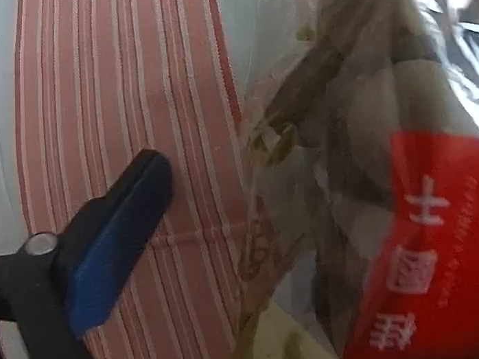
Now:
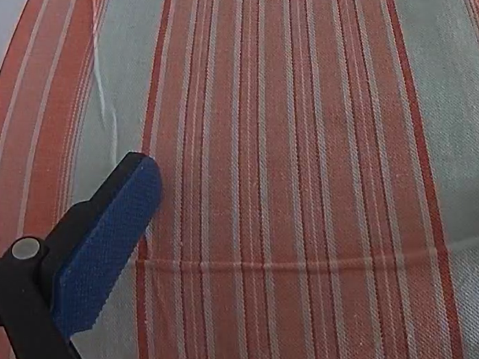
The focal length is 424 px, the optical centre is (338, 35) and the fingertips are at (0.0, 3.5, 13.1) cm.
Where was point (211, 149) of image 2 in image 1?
[64, 146]
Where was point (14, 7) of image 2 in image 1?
out of view
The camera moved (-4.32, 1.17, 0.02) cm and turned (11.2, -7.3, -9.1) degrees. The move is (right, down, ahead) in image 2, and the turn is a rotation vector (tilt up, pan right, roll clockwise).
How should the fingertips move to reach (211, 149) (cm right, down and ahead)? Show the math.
Same point in image 1: (64, 146)
Lens distortion: too large to triangulate
Estimated depth ≈ 11.5 cm
Right of the camera ≈ -3.7 cm
Down from the camera ≈ 3.3 cm
Offset = (right, down, depth) - fingertips = (-3.7, 3.3, 11.5) - (0.0, 3.5, 13.1) = (-3.7, -0.2, -1.6) cm
Is that point where the fingertips would close? maybe
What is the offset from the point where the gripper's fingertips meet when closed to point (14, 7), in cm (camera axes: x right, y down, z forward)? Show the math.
Same point in image 1: out of view, so can't triangulate
Estimated depth ≈ 14.0 cm
Right of the camera ≈ -13.7 cm
Down from the camera ≈ -1.2 cm
Offset = (right, down, depth) - fingertips = (-13.7, -1.2, 14.0) - (0.0, 3.5, 13.1) = (-13.7, -4.7, 0.9) cm
Is that point where the fingertips would close? no
